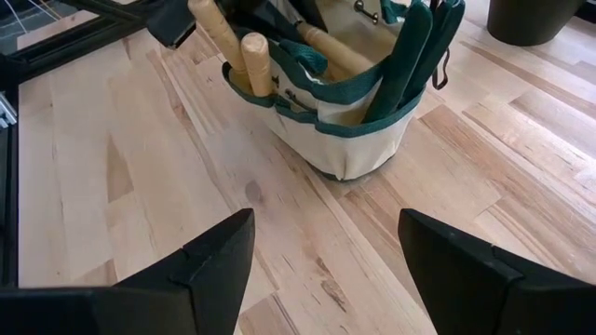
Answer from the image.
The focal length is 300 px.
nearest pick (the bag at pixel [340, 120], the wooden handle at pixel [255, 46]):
The wooden handle.
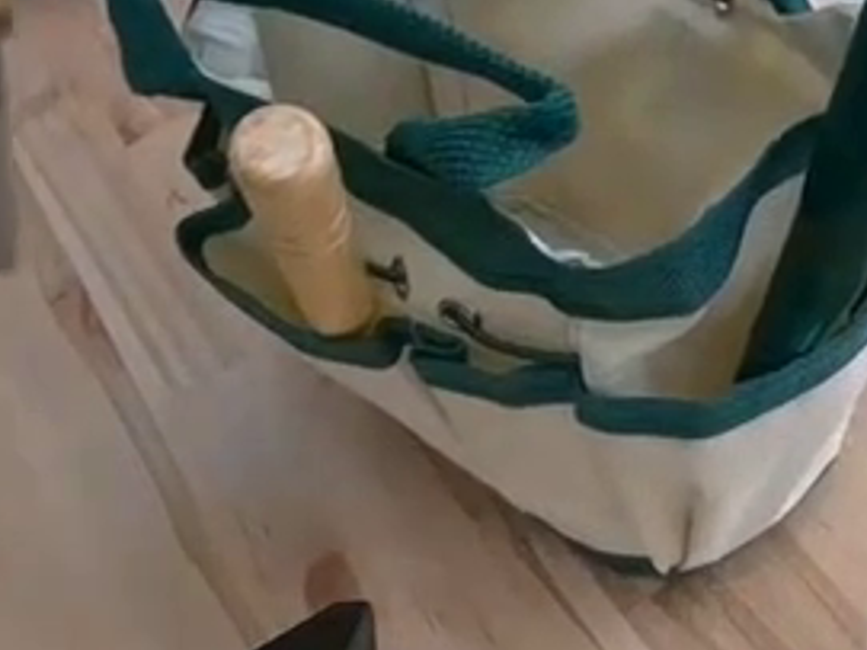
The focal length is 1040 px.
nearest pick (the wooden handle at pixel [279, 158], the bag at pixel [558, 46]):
The wooden handle.
